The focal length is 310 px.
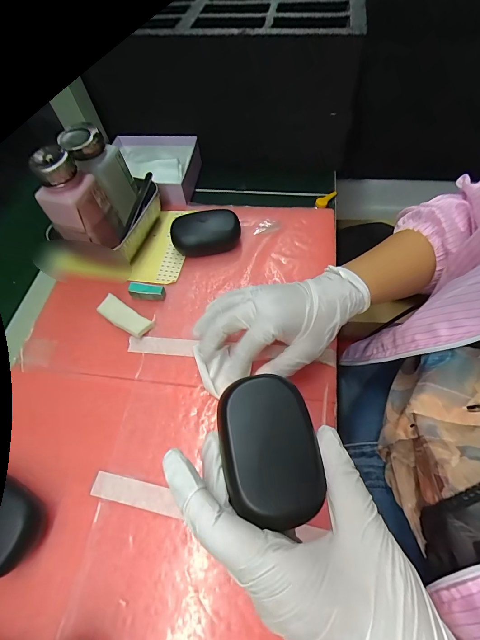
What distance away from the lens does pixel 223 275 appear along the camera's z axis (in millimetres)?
379

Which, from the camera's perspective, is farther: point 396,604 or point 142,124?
point 142,124

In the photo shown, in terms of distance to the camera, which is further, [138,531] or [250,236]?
[250,236]

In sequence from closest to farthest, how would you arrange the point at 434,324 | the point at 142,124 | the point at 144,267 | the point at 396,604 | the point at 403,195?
1. the point at 396,604
2. the point at 434,324
3. the point at 144,267
4. the point at 142,124
5. the point at 403,195

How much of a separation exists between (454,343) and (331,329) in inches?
3.73

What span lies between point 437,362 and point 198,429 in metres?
0.21

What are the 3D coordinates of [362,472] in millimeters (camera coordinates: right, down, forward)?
(123, 153, 312)

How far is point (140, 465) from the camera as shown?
0.28m

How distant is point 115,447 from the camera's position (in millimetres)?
290

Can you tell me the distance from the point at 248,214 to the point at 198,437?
29.4cm

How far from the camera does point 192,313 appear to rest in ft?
1.16

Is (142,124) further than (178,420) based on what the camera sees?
Yes

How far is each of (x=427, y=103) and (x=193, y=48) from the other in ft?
1.56

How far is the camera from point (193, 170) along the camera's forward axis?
489 mm

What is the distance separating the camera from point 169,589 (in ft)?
0.78

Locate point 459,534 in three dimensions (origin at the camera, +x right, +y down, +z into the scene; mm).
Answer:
(117, 114, 165)

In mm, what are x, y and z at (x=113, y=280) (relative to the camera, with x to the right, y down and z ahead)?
(-154, -48, 379)

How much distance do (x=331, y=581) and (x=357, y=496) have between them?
0.04 m

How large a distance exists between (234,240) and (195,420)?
0.22m

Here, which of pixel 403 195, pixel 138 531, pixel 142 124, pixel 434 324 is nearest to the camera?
pixel 434 324

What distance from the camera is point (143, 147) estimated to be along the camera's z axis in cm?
47.1

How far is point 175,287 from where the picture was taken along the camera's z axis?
37.4 centimetres

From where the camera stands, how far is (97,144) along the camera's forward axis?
0.33m
